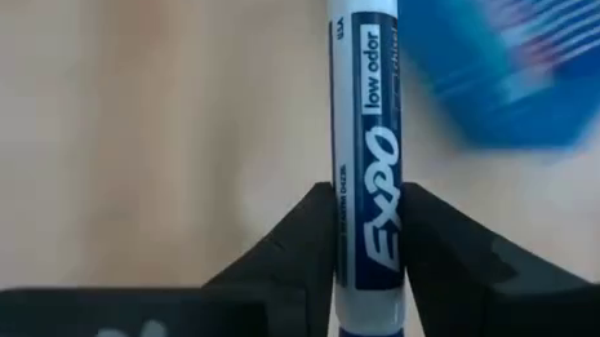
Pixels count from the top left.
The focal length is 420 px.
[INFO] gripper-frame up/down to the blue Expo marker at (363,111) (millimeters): up: 26
